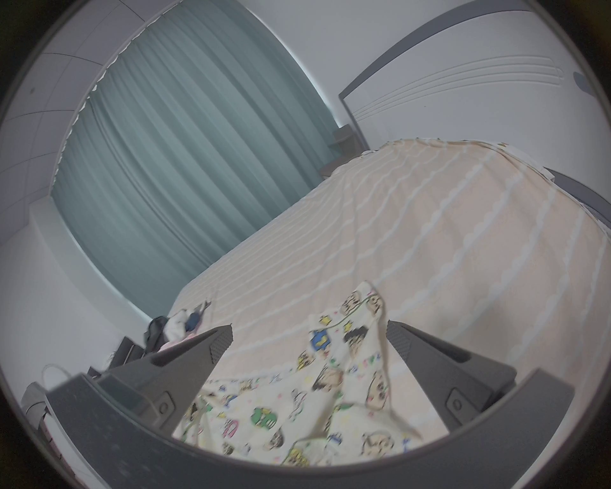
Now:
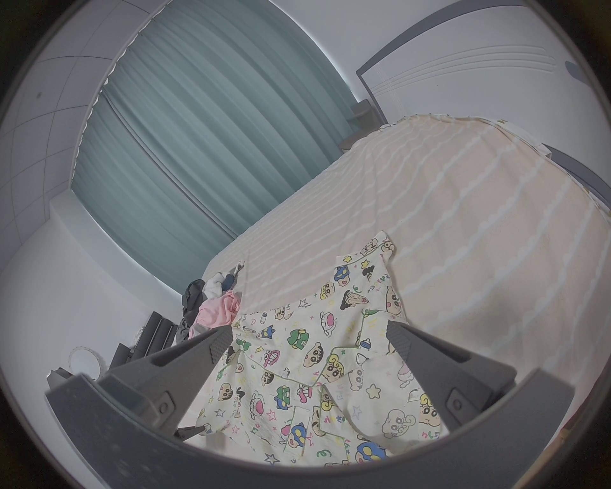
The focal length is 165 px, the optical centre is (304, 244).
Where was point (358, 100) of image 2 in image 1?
[340, 126]
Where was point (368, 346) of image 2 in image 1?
[339, 441]
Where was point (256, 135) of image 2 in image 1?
[234, 159]
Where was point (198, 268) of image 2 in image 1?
[171, 294]
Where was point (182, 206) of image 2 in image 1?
[155, 228]
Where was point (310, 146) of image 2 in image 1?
[289, 172]
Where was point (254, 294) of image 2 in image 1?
hidden
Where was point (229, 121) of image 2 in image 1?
[207, 142]
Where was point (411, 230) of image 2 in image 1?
[399, 285]
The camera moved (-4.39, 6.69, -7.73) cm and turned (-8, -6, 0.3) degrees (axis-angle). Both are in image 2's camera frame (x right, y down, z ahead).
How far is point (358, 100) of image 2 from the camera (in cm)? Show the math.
Match in image 1: (340, 126)
Lens distortion: too large to triangulate
Depth by eye ≈ 105.8 cm
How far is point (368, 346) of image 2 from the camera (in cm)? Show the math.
Match in image 1: (339, 441)
Lens distortion: too large to triangulate
Depth by eye ≈ 23.1 cm
